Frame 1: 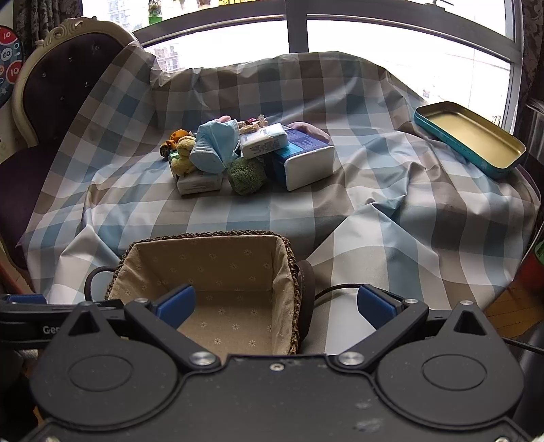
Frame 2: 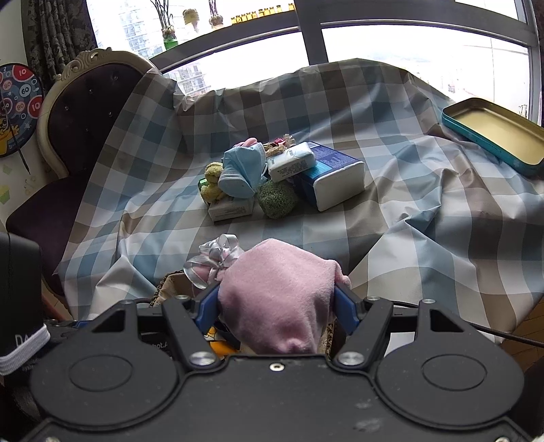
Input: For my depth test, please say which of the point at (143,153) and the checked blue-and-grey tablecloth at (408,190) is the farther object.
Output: The point at (143,153)
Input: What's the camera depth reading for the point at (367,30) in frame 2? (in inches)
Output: Approx. 28.2 in
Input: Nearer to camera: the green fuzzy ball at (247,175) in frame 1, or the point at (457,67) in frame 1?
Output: The green fuzzy ball at (247,175) in frame 1
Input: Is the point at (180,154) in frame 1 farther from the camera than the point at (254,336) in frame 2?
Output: Yes
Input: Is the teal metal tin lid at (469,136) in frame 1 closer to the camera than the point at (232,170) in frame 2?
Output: No
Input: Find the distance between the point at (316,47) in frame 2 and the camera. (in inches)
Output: Approx. 27.2 in
